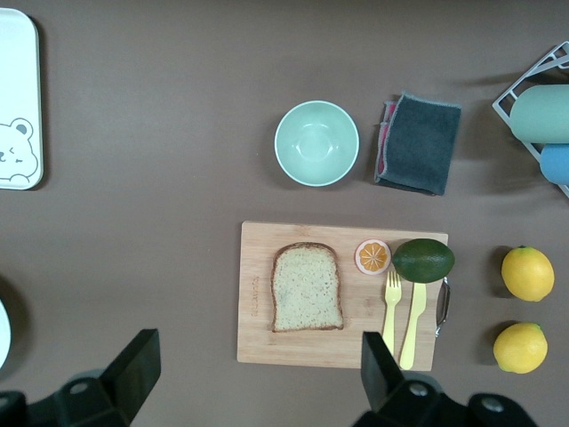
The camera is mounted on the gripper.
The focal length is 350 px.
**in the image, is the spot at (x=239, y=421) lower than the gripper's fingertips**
Yes.

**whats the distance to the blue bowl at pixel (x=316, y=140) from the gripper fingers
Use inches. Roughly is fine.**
16 in from the fingertips.

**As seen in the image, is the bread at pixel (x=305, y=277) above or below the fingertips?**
The bread at pixel (x=305, y=277) appears above the fingertips in the image.

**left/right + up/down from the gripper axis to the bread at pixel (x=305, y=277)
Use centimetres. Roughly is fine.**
The gripper should go 4 cm right and 9 cm down.

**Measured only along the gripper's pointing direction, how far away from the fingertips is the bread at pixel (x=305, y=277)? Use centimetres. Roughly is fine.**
Roughly 38 cm.

